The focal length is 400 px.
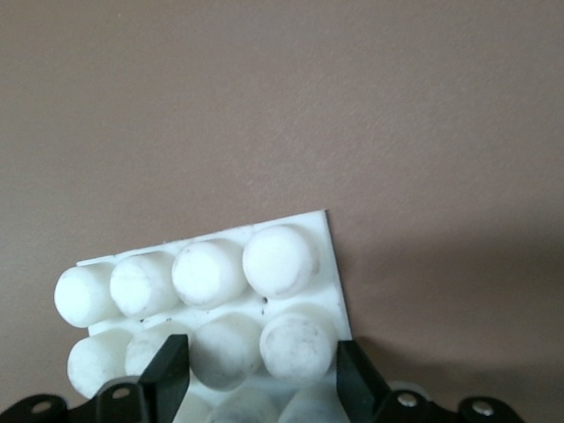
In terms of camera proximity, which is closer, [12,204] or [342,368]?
[342,368]

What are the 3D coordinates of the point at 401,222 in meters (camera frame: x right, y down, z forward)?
(0.045, 0.004, 0.149)

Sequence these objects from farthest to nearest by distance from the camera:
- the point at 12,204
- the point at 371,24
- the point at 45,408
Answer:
the point at 12,204, the point at 371,24, the point at 45,408

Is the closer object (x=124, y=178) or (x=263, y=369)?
(x=263, y=369)

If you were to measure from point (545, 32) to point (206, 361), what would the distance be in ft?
0.549

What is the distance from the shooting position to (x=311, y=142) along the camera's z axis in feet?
0.540

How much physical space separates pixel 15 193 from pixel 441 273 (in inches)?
9.17

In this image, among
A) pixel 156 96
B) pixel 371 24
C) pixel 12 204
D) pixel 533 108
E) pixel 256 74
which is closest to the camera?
pixel 533 108

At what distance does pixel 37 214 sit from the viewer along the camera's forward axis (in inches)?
8.87

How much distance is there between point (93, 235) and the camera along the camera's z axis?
0.210 m

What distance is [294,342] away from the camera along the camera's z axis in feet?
0.458

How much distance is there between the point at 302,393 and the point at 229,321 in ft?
0.127

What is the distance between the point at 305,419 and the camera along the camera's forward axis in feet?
0.457

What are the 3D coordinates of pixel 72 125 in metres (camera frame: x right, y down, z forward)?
(-0.113, -0.046, 0.215)

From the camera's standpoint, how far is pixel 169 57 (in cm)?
19.2

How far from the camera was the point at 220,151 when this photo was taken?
18.1cm

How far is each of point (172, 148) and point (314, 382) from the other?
0.123 meters

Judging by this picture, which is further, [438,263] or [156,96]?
[156,96]

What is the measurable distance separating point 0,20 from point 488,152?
0.901 feet

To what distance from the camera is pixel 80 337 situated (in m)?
0.214

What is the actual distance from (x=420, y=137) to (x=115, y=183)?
15.0cm

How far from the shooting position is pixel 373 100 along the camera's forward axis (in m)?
0.153

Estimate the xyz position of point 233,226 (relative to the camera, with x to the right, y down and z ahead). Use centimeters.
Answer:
(-2.2, 0.7, 17.9)
